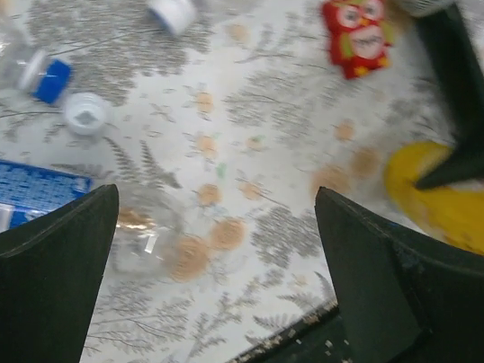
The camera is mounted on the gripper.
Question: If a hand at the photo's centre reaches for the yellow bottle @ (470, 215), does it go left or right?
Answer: Right

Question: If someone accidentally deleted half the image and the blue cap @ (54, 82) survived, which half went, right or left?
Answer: Right

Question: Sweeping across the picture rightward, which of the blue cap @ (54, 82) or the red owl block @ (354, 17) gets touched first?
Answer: The blue cap

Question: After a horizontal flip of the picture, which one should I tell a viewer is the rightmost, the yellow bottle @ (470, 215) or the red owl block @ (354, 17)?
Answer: The red owl block

